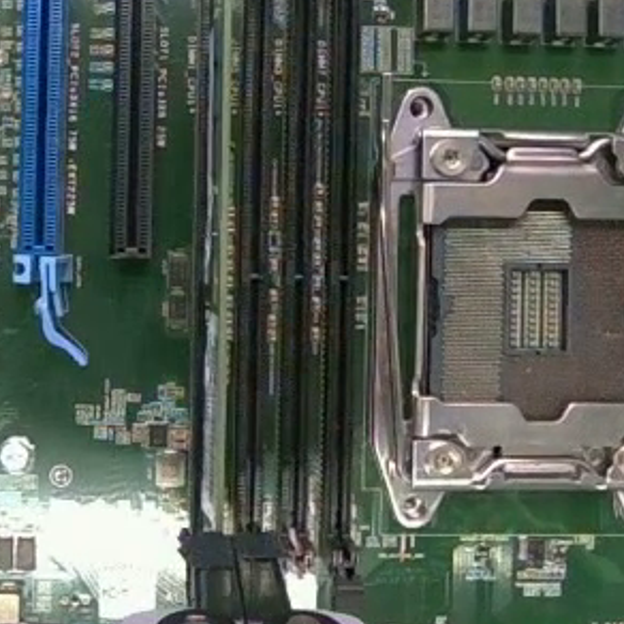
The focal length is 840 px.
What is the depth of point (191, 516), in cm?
19.8
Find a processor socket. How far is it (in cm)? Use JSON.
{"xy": [541, 349], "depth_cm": 20.0}
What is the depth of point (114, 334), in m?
0.20
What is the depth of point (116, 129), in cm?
19.7
